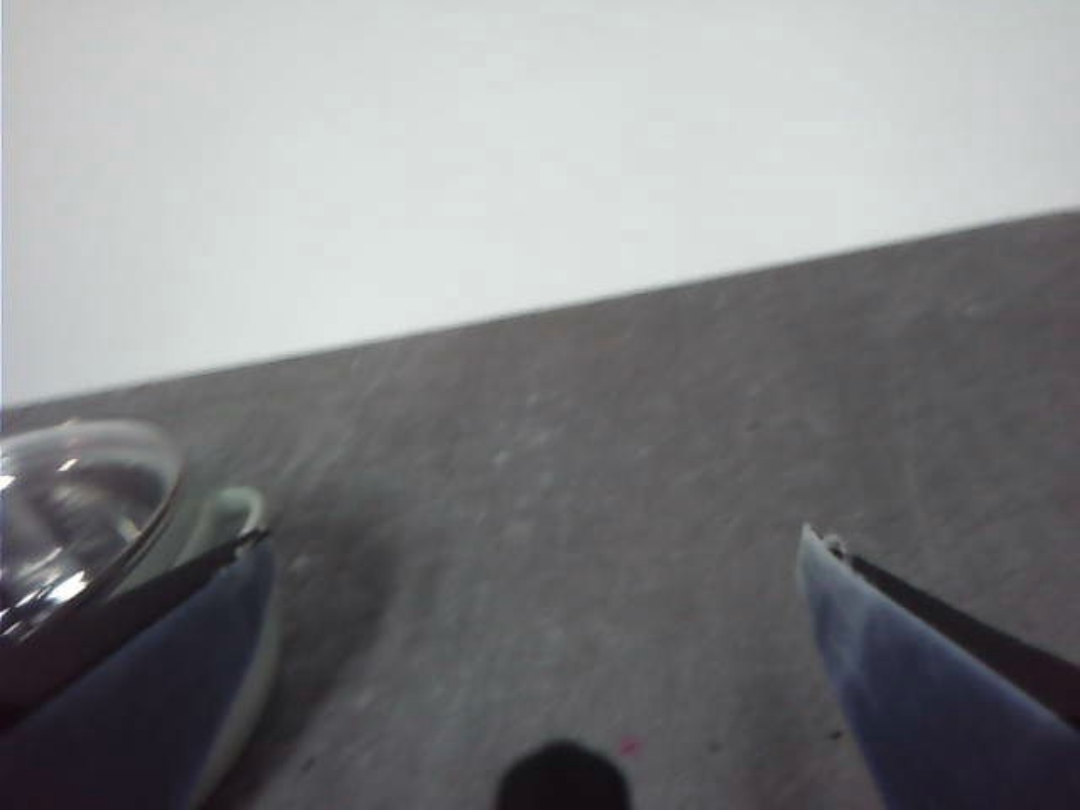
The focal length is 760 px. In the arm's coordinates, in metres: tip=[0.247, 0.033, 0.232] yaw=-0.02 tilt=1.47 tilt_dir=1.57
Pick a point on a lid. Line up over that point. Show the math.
Lid: pixel (88, 488)
Going straight down, the gripper lands: below the picture
Offset right in the picture ≈ -0.279 m
Offset up in the picture ≈ 0.246 m
Picture right, in the arm's axes = (cos(yaw), sin(yaw)) = (cos(-0.02), sin(-0.02)) = (1.000, -0.020)
Picture up, in the arm's axes = (-sin(yaw), cos(yaw)) = (0.020, 1.000)
Move = offset right × picture right + offset up × picture up = -0.279 × (1.000, -0.020) + 0.246 × (0.020, 1.000) = (-0.274, 0.252) m
New position = tip + move = (0.247, 0.033) + (-0.274, 0.252) = (-0.027, 0.285) m
Length of the move = √((-0.274)² + 0.252²) = 0.372 m
Lined up already (within 0.02 m)? 0.372 ≥ 0.02, so no
